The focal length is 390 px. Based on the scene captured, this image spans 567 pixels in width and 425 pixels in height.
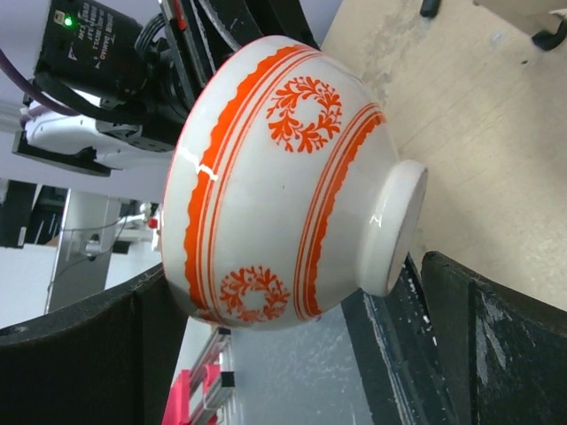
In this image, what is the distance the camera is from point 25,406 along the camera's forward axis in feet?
0.208

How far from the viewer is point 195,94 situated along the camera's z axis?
0.208m

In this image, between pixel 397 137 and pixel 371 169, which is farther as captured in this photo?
pixel 397 137

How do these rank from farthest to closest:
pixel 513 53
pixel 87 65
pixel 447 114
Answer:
pixel 447 114, pixel 513 53, pixel 87 65

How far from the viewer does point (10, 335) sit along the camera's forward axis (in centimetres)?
7.4

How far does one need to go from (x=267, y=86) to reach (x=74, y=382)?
0.084 meters

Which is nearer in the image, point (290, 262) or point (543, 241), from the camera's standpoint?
point (290, 262)

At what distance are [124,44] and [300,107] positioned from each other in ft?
0.622

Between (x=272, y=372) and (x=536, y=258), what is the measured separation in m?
0.447

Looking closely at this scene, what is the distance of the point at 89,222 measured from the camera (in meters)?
1.173

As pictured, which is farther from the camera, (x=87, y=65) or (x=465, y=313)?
(x=87, y=65)

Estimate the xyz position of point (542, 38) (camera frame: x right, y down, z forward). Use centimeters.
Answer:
(18.6, -12.5, 26.2)

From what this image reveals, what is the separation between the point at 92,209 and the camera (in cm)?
117.4

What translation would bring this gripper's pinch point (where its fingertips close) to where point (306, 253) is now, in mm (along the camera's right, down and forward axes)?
(-3, -6, -41)

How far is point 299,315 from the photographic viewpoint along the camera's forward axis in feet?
0.393

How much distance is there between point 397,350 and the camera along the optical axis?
1.139 feet

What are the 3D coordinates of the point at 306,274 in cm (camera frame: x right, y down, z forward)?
(0.7, 1.8, 11.1)

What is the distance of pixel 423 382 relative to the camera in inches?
12.34

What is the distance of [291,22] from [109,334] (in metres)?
0.172

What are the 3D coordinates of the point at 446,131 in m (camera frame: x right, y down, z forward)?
(0.150, -0.075, 0.344)

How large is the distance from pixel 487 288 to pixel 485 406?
0.030 meters

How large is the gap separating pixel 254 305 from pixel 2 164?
3.107 ft

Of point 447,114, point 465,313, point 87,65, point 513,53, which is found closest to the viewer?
point 465,313

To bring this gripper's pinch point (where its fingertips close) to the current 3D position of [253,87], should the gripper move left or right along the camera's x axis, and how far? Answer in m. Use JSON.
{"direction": "left", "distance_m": 0.018}

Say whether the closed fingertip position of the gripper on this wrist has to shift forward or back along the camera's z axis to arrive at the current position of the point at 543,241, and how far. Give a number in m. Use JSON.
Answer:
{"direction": "forward", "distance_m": 0.094}

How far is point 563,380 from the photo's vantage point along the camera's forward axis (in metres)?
0.063

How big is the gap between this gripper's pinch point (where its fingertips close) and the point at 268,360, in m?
0.509
